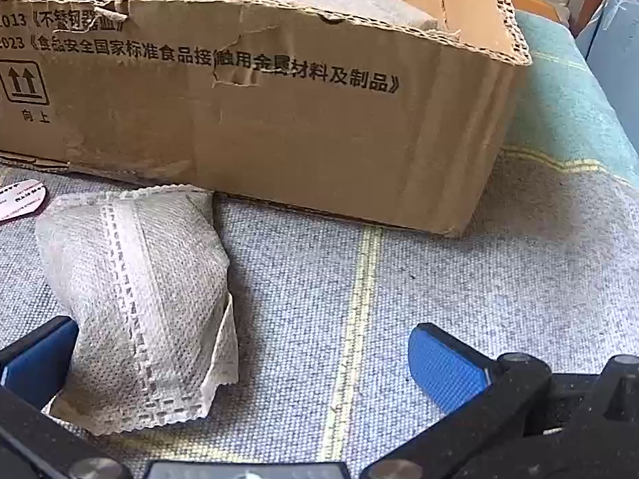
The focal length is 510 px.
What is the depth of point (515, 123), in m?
0.230
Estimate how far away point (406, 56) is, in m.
0.128
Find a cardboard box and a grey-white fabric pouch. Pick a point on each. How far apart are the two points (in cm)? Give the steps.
Cardboard box: at (254, 97), depth: about 15.1 cm
Grey-white fabric pouch: at (136, 263), depth: about 14.8 cm
Difference across the image: about 6.1 cm
Depth difference = 15.1 - 14.8 = 0.3 cm
Total distance = sqrt(difference across the image^2 + depth difference^2) = sqrt(6.1^2 + 0.3^2) = 6.1 cm
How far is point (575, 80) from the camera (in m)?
0.269
